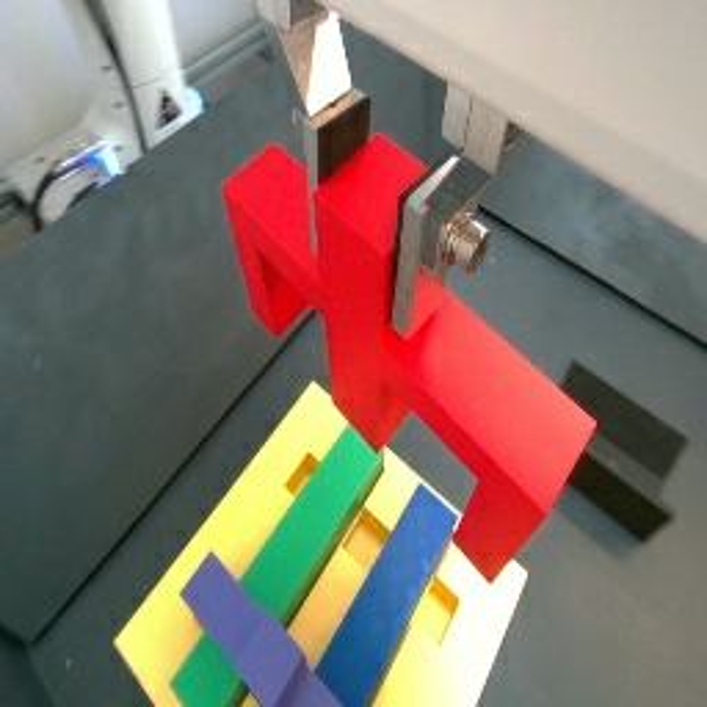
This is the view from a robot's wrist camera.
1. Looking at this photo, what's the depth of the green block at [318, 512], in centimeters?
34.2
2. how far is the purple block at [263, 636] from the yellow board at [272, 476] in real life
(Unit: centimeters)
13.5
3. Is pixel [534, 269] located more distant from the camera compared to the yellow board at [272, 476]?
yep
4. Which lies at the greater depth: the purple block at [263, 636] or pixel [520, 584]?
pixel [520, 584]
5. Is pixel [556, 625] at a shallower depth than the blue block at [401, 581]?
nope
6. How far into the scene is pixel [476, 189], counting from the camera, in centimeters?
10.8
